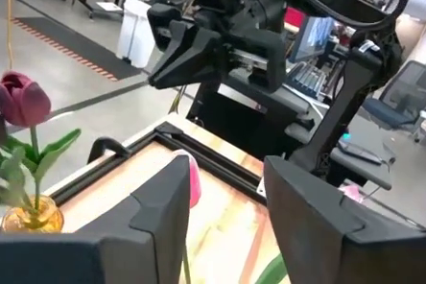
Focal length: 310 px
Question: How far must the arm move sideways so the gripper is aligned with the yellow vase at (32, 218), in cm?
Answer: left: 21.9 cm

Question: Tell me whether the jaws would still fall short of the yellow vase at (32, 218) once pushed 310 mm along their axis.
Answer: no

